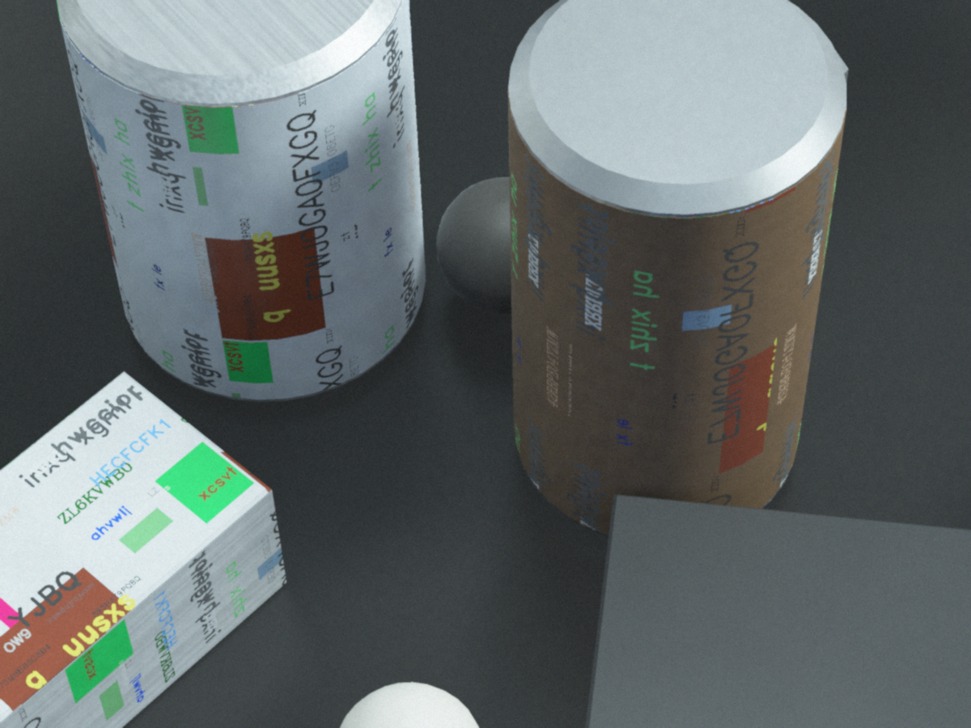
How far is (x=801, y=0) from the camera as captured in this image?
655 mm

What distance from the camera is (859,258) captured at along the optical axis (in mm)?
600

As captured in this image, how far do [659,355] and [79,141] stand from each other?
205 millimetres

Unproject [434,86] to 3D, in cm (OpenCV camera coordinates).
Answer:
(-1.3, -7.3, 63.8)

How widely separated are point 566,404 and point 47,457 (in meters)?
0.112

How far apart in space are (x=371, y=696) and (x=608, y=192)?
11.8 centimetres

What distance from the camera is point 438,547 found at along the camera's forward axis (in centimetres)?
55.2

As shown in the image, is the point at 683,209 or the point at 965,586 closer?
the point at 683,209

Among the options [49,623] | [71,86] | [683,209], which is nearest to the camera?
[683,209]

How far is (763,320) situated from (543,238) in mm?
48

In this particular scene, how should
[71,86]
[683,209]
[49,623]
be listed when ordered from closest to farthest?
[683,209], [49,623], [71,86]

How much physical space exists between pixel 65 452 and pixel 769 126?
16.9 cm

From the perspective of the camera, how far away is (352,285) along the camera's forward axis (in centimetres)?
54.9

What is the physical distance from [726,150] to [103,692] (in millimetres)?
174

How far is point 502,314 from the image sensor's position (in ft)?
1.942

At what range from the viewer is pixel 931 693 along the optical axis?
0.497 metres

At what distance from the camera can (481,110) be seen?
633 millimetres

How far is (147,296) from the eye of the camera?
1.824 ft

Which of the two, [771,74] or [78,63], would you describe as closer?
[771,74]

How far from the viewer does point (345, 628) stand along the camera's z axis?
1.769 ft

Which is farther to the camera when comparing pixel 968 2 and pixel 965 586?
pixel 968 2

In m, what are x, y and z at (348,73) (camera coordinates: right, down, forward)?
(-0.028, -0.060, 0.498)

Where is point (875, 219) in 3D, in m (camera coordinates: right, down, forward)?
(0.097, -0.036, 0.608)
